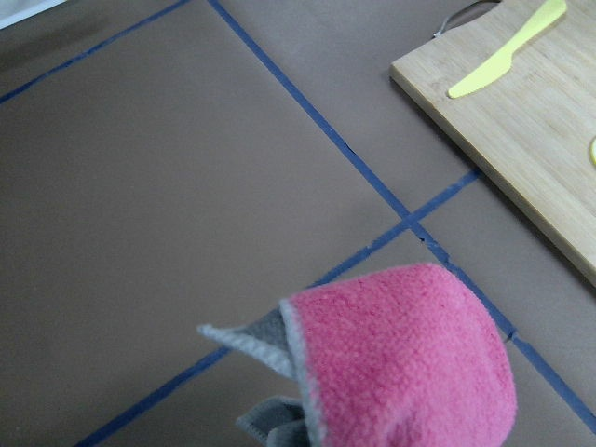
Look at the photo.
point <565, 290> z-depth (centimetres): 35.0
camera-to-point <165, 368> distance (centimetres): 35.5
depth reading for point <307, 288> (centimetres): 37.0
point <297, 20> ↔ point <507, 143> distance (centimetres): 26.4
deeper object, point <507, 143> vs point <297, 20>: point <297, 20>
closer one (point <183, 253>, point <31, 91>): point <183, 253>
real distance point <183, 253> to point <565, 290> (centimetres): 32.5
